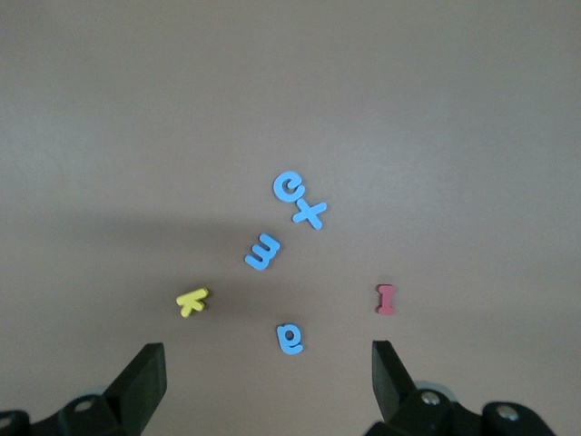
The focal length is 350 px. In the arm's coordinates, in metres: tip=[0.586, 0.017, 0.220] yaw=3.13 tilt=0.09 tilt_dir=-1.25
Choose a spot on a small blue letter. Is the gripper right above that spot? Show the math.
Small blue letter: at (291, 345)
Going straight down, the gripper lands at: (286, 268)
Error right in the image ≈ 0.004 m
Error up in the image ≈ -0.082 m
Image right, in the arm's axes = (cos(yaw), sin(yaw)) = (cos(3.13), sin(3.13)) = (-1.000, 0.012)
Image up, in the arm's axes = (-sin(yaw), cos(yaw)) = (-0.012, -1.000)
Move = error right * image right + error up * image up = 0.004 * (-1.000, 0.012) + (-0.082) * (-0.012, -1.000) = (-0.003, 0.082) m
New position = tip + move = (0.586, 0.017) + (-0.003, 0.082) = (0.583, 0.099) m
Distance to move = sqrt((-0.003)^2 + 0.082^2) = 0.082 m
Lined up (within 0.02 m)? 0.082 >= 0.02, so no
